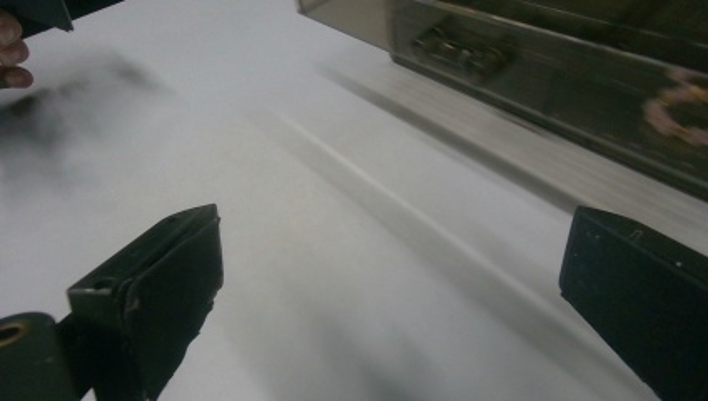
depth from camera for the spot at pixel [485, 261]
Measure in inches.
6.7 in

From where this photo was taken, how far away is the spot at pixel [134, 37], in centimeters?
37.3 cm

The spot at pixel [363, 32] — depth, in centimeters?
17.3 cm

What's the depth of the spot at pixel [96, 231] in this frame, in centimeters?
21.4 cm

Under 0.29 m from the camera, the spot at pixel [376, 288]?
yes

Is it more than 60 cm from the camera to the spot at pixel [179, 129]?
no

